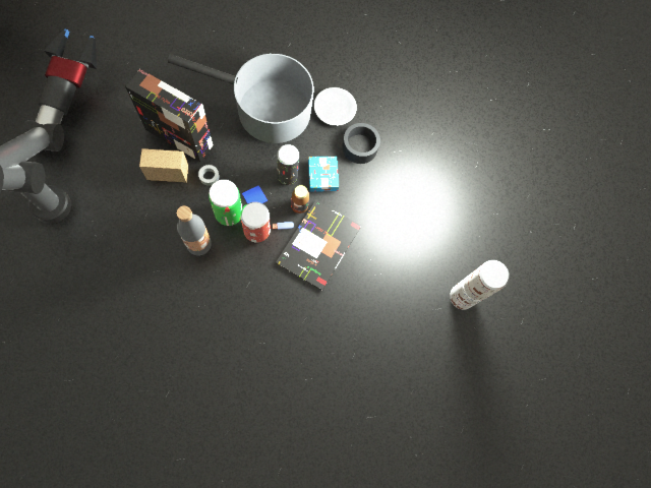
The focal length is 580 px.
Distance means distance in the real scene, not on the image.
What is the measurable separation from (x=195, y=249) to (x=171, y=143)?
1.023 ft

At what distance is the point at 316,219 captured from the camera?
4.901 ft

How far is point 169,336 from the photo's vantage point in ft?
4.582

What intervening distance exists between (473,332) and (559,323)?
23.1cm

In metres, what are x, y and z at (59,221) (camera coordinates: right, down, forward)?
(-0.649, -0.056, 1.452)

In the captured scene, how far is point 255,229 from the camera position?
4.498 feet

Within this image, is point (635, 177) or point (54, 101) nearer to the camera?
point (54, 101)

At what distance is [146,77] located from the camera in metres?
1.353

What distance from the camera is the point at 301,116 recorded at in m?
1.474

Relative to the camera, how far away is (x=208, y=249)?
1.452 m

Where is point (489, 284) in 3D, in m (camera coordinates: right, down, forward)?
(0.351, 0.086, 1.233)

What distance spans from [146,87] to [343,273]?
0.636m

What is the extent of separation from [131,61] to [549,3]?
1244 mm

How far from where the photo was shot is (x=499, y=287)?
1232 millimetres

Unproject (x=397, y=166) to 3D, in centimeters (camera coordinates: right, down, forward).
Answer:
(19.3, -21.0, 156.6)

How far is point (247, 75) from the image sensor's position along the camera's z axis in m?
1.540

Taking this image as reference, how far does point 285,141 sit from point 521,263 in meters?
0.702

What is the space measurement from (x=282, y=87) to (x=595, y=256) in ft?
3.152

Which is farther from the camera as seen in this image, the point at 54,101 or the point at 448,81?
the point at 448,81

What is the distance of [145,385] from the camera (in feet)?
4.464
